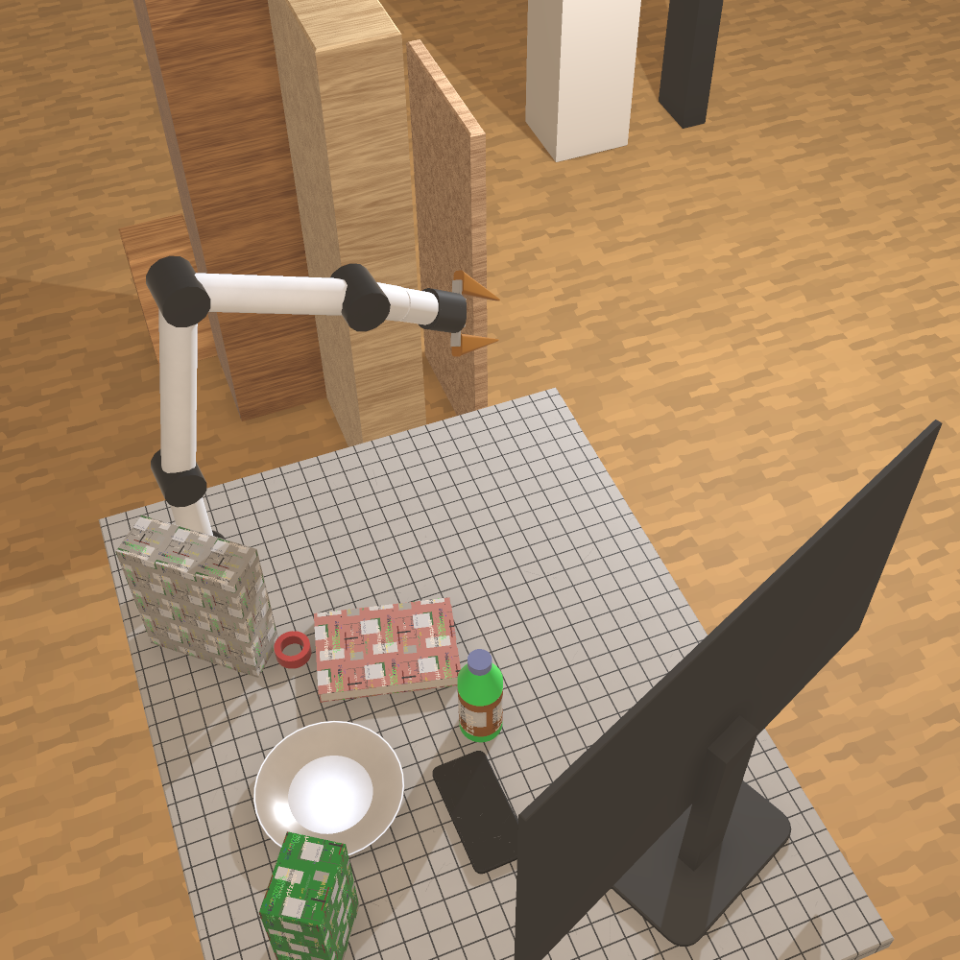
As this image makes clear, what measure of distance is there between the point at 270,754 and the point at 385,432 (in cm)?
137.6

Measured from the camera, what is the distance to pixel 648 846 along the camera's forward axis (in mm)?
1321

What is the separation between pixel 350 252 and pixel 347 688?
1100 mm

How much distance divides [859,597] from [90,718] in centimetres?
177.6

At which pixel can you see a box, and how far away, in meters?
[200, 594], 1.531 meters

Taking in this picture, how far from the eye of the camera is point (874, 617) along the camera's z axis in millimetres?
2739

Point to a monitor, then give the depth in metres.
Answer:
(705, 744), 1.250 metres

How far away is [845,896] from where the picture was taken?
4.731 ft

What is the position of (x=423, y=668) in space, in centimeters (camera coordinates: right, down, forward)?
(-7.5, 25.2, 162.8)

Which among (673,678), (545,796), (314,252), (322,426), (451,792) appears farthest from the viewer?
(322,426)

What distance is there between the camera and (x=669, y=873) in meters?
1.452

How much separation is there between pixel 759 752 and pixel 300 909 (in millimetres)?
633

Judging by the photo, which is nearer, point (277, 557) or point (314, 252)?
point (277, 557)

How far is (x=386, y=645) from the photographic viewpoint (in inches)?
65.06

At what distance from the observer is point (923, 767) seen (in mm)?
2498

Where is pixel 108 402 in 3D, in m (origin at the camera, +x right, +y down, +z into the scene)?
(-0.981, -0.204, 3.208)

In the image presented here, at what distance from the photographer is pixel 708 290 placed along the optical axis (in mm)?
3477

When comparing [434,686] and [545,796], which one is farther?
[434,686]

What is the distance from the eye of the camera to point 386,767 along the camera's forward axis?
154.2 centimetres
